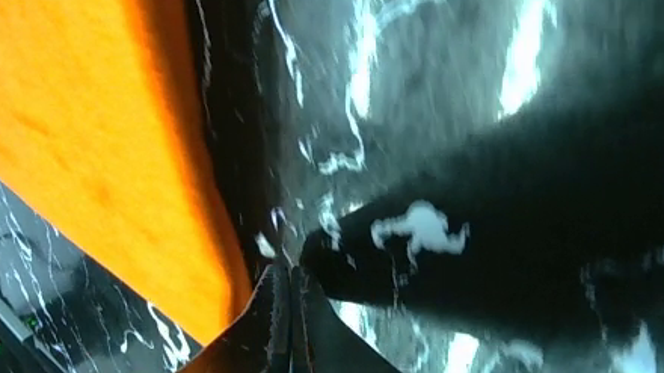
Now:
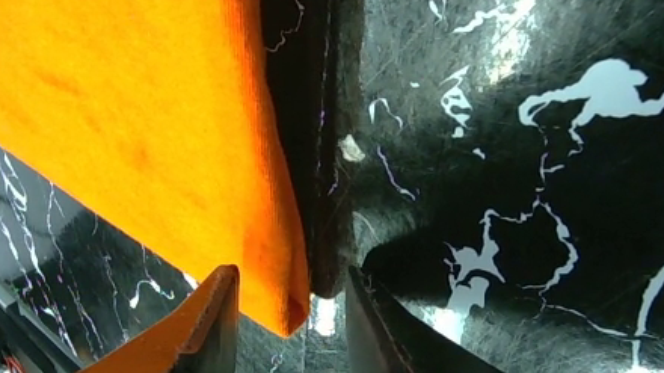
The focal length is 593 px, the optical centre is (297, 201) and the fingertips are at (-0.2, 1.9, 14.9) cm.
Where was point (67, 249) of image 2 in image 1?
[69, 297]
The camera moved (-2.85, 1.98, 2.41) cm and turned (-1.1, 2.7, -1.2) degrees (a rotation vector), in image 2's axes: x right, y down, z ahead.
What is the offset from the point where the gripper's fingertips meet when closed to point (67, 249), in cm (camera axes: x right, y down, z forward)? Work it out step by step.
Same point in image 1: (69, 297)
Lens distortion: small
Without the rotation = (69, 297) rotated by (1.1, -2.7, 1.2) degrees = (35, 282)
Parallax in y = 282 - 249 = 33 px
Pixels from centre = 282 - 201 = 81 px
Depth = (focal length * move down - pixels from centre * move ahead) / parallax = (593 * 1.98 - 81 * 2.41) / 33 = (1174.14 - 195.21) / 33 = 978.93 / 33 = 29.7 cm
Right of the camera = (x - centre x) * depth / focal length = (67 - 297) * 29.7 / 593 = -11.5 cm
Down from the camera = (y - centre y) * depth / focal length = (249 - 201) * 29.7 / 593 = 2.4 cm
From the fingertips = (right, down, depth) - fingertips = (-11.5, 2.4, 29.7) - (-0.2, 1.9, 14.9) = (-11.3, 0.5, 14.8) cm
Would the fingertips close on that exact spot? no
